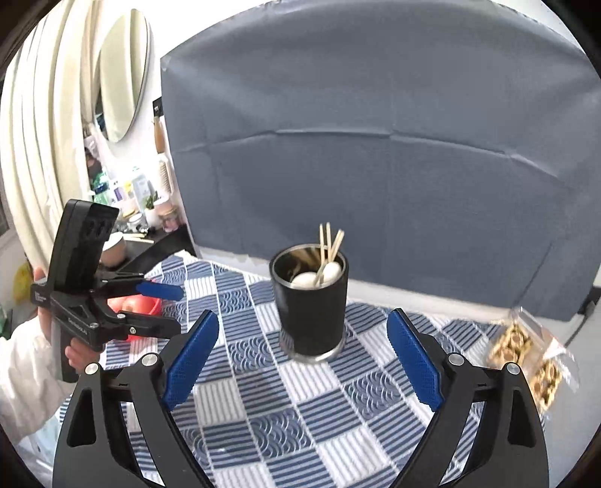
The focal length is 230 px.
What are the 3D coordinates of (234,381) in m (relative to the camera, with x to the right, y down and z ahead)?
(-0.103, 0.210, 0.315)

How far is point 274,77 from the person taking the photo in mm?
338

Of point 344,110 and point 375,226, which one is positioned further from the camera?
point 375,226

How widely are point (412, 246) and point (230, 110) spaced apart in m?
0.457

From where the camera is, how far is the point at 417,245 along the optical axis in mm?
388

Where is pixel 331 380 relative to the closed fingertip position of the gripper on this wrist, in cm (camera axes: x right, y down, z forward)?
(4.7, 16.4, 18.3)

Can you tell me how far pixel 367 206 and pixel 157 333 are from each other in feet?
1.231

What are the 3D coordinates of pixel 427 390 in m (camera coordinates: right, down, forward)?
(0.047, 0.052, 0.064)

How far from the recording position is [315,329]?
1.004ft

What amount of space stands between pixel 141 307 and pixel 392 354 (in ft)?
1.558

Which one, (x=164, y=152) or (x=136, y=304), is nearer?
(x=136, y=304)

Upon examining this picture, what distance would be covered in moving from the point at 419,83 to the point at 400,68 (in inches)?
1.47

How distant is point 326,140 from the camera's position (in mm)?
365

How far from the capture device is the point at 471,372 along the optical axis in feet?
0.185

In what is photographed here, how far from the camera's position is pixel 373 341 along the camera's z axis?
14.41 inches

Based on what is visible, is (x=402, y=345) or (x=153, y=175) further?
(x=153, y=175)

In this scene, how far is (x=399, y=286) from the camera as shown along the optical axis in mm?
453

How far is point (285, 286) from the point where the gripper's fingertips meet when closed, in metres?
0.147

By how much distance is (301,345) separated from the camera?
1.075 ft

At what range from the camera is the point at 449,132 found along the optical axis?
10.48 inches

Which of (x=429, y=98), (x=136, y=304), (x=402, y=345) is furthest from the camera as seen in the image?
(x=136, y=304)

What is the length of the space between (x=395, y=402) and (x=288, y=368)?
0.178 m

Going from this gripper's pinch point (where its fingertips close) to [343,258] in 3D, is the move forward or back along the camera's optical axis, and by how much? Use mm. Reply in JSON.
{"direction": "forward", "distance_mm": 185}

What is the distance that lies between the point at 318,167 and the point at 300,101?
0.418ft

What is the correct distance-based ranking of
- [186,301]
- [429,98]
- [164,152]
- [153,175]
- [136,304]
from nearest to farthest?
1. [429,98]
2. [136,304]
3. [186,301]
4. [164,152]
5. [153,175]

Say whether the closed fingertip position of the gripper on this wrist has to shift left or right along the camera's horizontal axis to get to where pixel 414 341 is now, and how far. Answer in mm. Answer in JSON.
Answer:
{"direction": "right", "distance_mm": 48}

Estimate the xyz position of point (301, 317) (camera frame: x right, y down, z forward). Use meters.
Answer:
(0.002, 0.088, 0.293)
